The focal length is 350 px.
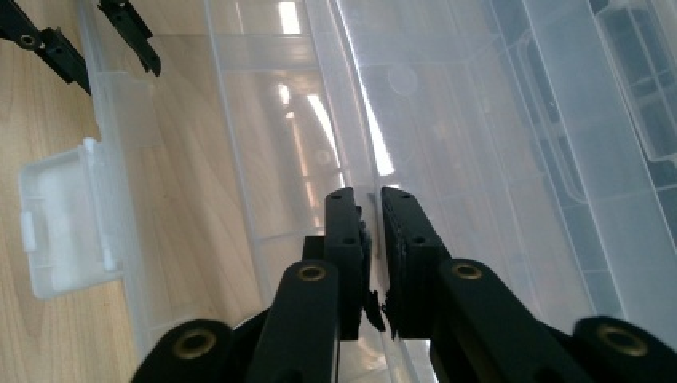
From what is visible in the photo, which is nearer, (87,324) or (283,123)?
(87,324)

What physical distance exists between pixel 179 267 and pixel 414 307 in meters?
0.217

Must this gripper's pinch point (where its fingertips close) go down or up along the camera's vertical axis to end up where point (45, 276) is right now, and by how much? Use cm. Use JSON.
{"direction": "down", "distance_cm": 3.5}

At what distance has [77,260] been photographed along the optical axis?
0.557 feet

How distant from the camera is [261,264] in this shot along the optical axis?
0.871ft

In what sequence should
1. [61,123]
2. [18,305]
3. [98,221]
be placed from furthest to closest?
[61,123] > [18,305] > [98,221]

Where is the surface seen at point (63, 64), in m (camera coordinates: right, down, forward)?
(-0.142, -0.066, 0.178)

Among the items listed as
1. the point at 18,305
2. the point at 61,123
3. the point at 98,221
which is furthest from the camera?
the point at 61,123

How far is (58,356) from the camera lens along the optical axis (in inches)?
8.35

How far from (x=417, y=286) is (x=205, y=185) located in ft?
0.740

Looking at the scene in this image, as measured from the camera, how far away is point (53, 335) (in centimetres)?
21.4

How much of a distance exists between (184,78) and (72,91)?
0.250 ft

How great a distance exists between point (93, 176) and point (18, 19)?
0.085 meters

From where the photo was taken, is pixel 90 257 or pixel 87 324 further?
pixel 87 324

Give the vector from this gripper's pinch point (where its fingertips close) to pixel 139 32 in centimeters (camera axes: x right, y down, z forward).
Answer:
(-11.9, -9.5, 8.0)

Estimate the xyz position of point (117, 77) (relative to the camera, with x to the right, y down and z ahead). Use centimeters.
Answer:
(-10.8, -5.6, 16.8)

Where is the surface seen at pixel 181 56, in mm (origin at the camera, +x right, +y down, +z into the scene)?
(-128, -110, 282)

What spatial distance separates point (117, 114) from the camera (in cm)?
16.7

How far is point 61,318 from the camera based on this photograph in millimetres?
217

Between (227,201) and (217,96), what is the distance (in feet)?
0.291

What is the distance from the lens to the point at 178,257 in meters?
0.248

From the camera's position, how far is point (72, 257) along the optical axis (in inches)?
6.72

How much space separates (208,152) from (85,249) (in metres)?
0.120

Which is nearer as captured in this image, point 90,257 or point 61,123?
point 90,257

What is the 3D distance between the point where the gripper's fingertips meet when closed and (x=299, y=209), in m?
0.171

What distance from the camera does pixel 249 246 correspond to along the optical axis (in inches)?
10.50
